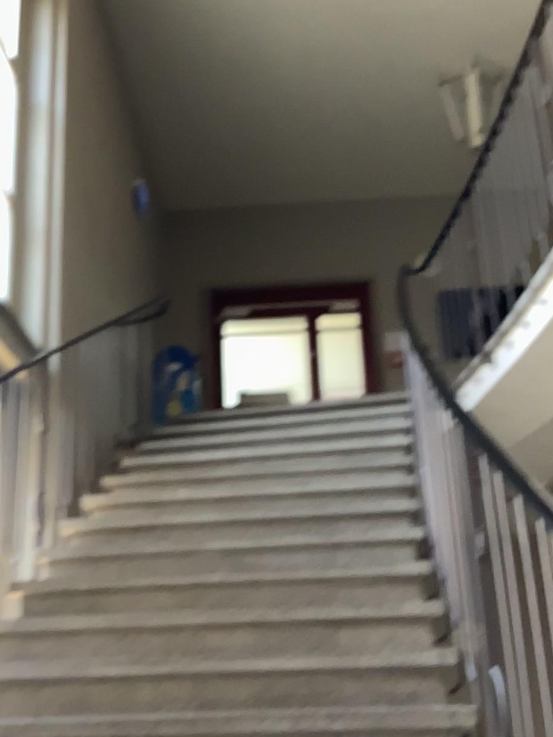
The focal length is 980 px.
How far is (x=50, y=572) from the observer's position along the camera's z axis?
3.85 metres

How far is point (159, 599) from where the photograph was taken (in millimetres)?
3547

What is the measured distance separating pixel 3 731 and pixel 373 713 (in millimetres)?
1076

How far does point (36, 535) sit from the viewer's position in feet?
13.8

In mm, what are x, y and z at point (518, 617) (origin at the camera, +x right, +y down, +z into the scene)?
(507, 523, 2089)

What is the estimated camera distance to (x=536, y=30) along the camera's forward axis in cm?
425

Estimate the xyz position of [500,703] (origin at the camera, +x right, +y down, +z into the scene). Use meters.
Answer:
(0.50, 0.75, 2.22)

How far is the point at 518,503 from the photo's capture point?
2085mm

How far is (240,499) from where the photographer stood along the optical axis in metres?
4.62

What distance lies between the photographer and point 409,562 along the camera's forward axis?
12.4 feet

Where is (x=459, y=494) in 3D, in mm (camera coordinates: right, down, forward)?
(513, 355, 2793)

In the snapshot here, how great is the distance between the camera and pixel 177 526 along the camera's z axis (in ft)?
14.1

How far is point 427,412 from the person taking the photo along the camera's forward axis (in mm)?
2972
